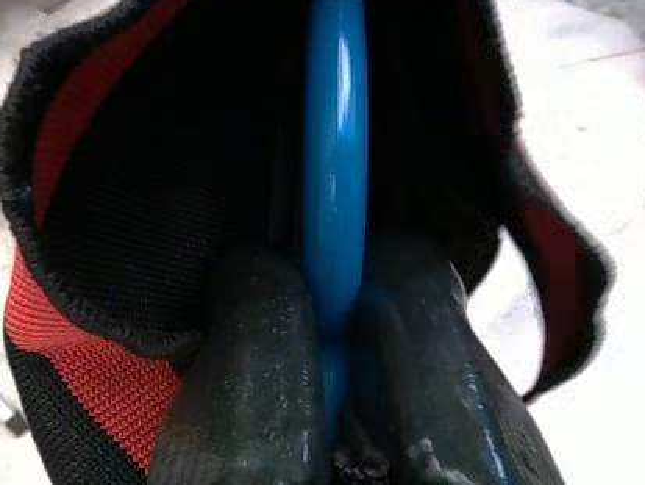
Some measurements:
Query: For this image, determine the depth of the surface at [150, 174]. Use cm. Reply in plain English.
Result: Depth: 9.2 centimeters.
Query: How far is the surface at [197, 277] from me, looking through this camera, in cm? Reply in plain English.
Result: Maybe 9.7 centimeters.
Query: the depth at the surface at [356, 121], in cm? Reply in plain English.
Result: About 8.0 centimeters from the camera.
Query: Check whether the distance from the camera to the surface at [306, 279] exceeds 4 centimeters. Reply YES or NO.
Result: YES.
